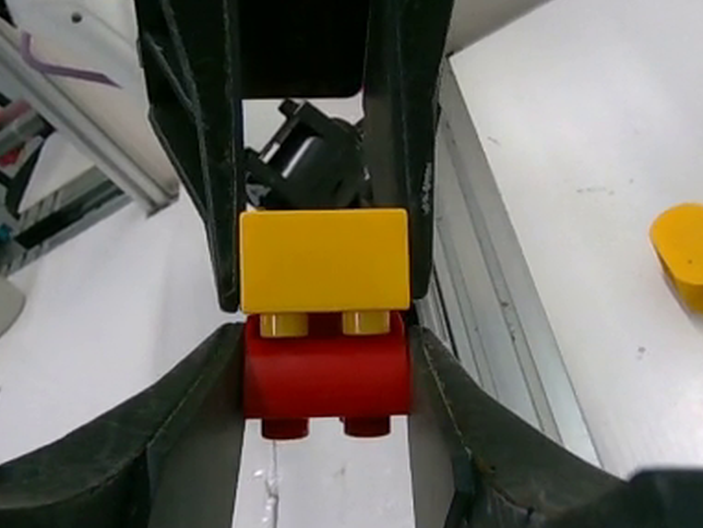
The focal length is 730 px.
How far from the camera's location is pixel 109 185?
97.4 centimetres

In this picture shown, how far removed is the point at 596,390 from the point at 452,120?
0.32 meters

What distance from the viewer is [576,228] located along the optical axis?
1.669 ft

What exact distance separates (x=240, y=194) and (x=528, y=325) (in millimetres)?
367

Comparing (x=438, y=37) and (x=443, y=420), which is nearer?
(x=443, y=420)

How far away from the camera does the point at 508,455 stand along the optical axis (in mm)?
83

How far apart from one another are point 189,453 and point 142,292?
0.70 metres

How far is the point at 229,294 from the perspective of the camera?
0.499 ft

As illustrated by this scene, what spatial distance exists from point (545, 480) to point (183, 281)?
683mm

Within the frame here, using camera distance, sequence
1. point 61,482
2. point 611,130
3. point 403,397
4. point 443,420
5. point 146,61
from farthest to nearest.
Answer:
point 611,130, point 146,61, point 403,397, point 443,420, point 61,482

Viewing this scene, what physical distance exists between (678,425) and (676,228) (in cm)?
11.6

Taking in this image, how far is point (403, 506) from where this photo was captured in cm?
44.0

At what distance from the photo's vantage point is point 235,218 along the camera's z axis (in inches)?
5.76

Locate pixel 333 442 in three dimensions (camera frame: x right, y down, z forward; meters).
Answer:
(-0.013, 0.122, 0.501)

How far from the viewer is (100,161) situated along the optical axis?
0.79 meters

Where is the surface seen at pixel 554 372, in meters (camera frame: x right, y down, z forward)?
(0.126, 0.067, 0.451)

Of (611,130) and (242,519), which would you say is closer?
(242,519)

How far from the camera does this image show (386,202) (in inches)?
6.55

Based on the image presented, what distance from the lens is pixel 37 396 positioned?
0.74 metres

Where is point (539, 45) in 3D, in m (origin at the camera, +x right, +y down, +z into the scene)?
(0.174, -0.202, 0.664)

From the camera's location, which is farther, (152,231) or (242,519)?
(152,231)

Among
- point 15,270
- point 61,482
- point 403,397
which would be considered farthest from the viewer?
point 15,270

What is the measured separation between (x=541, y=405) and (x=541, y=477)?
0.39 m
